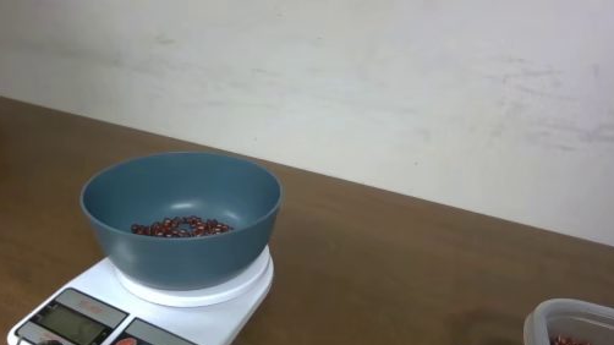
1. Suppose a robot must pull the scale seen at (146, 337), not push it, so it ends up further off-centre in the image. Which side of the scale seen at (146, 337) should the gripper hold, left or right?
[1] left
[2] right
1
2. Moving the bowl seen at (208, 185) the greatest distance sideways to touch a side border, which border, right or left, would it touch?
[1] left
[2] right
2
